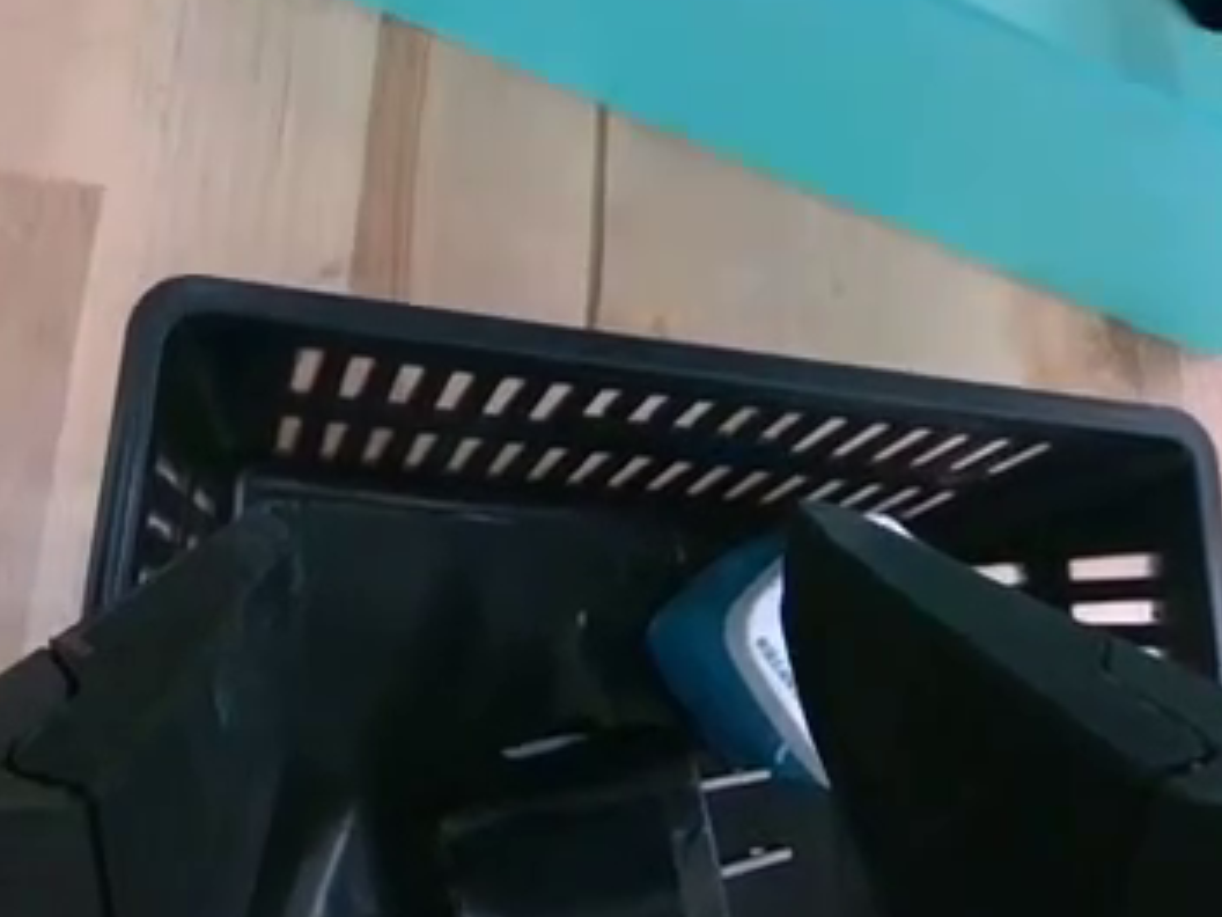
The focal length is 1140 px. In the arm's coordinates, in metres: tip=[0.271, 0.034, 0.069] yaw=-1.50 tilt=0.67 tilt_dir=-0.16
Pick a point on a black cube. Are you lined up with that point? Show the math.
Black cube: pixel (567, 870)
Where the gripper would land, going straight down: (437, 619)
Offset right in the picture ≈ 0.014 m
Offset up in the picture ≈ -0.035 m
Picture right, in the arm's axes = (cos(yaw), sin(yaw)) = (cos(-1.50), sin(-1.50)) = (0.071, -0.997)
Picture up, in the arm's axes = (-sin(yaw), cos(yaw)) = (0.997, 0.071)
Move = offset right · picture right + offset up · picture up = 0.014 · (0.071, -0.997) + (-0.035) · (0.997, 0.071) = (-0.034, -0.016) m
Goal = tip + move = (0.271, 0.034) + (-0.034, -0.016) = (0.237, 0.018) m
Distance to move = √((-0.034)² + (-0.016)²) = 0.038 m
Lined up (within 0.02 m)? 0.038 ≥ 0.02, so no
